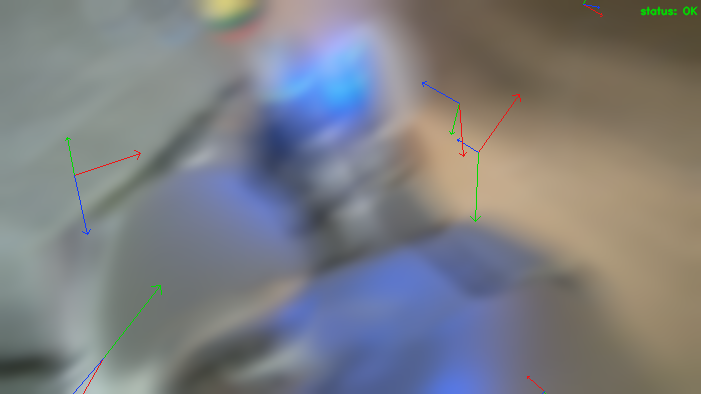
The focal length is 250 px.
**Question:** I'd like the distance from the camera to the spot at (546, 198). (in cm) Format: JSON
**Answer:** {"value_cm": 18.1}

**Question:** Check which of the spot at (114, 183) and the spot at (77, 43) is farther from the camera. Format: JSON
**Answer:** {"value": "spot at (114, 183)"}

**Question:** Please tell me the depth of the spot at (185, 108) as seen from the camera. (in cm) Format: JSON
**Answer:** {"value_cm": 94.7}

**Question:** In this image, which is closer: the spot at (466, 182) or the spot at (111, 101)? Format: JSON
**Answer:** {"value": "spot at (466, 182)"}

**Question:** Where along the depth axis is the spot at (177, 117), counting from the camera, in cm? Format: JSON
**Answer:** {"value_cm": 94.9}

